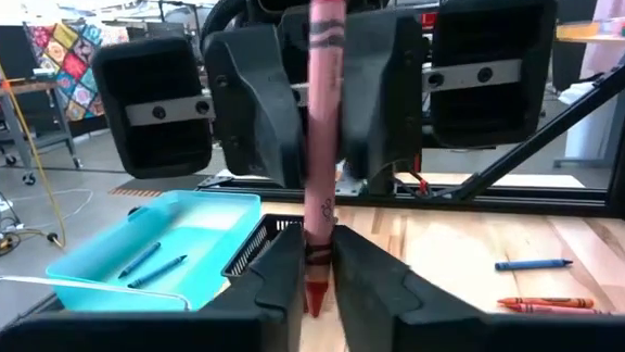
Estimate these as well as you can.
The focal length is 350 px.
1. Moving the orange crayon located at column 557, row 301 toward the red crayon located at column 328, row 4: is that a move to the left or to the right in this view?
left
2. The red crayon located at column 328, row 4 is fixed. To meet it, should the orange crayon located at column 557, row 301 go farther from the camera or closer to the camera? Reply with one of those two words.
closer
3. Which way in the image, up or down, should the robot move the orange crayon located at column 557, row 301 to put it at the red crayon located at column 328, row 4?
up
